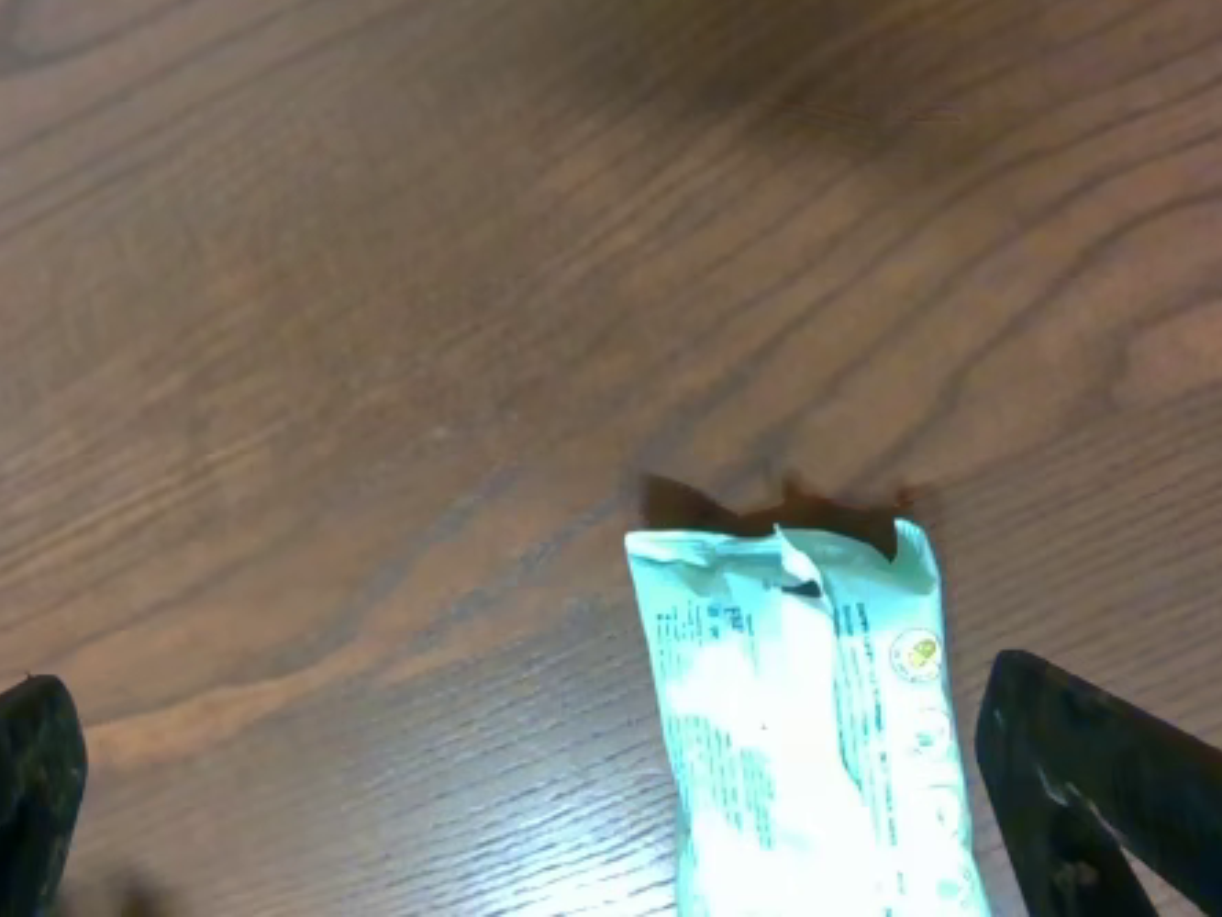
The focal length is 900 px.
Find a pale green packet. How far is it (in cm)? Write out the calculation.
Location: (796, 626)
Edge pixels: (668, 743), (952, 702)
Size in the image = √((952 - 668)² + (743 - 702)²) = 287 px
Physical size ≈ 6.9 cm
Depth = focal length × physical size / size in the image = 900 × 6.9 / 287 = 21.6 cm
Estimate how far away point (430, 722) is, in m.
0.270
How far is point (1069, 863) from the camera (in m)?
0.077
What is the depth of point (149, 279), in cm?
30.1
